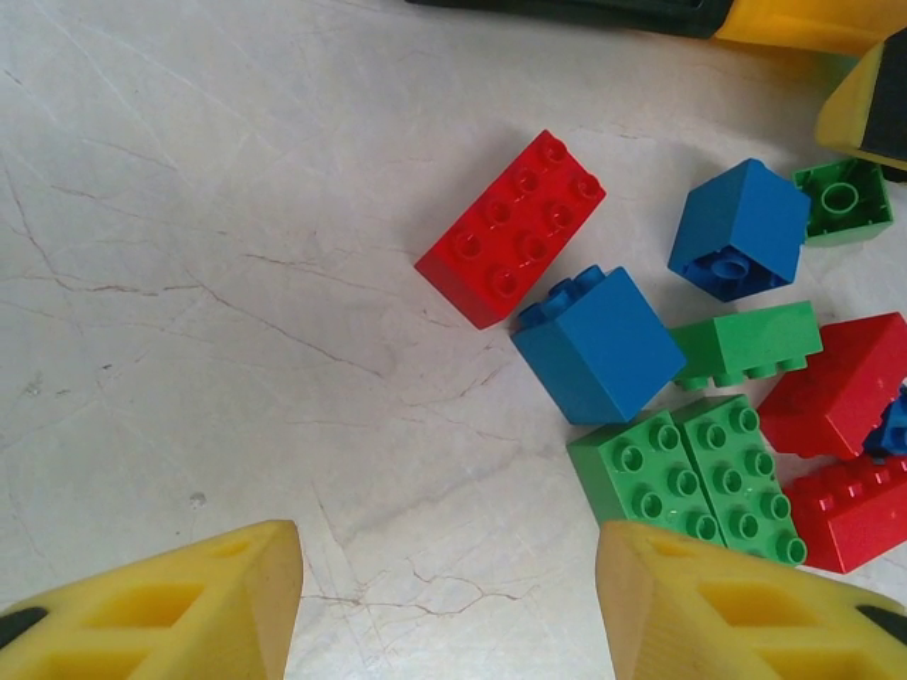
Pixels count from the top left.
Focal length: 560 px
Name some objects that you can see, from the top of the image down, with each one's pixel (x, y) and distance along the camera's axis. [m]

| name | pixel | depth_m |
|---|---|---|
| yellow black plastic object | [866, 116] | 0.188 |
| blue toy brick | [741, 233] | 0.196 |
| red toy brick | [485, 264] | 0.172 |
| blue toy brick | [594, 343] | 0.167 |
| green toy brick | [727, 350] | 0.185 |
| red toy brick | [829, 407] | 0.198 |
| blue toy brick | [889, 438] | 0.222 |
| green toy brick | [722, 439] | 0.189 |
| green toy brick | [641, 471] | 0.179 |
| red toy brick | [848, 514] | 0.192 |

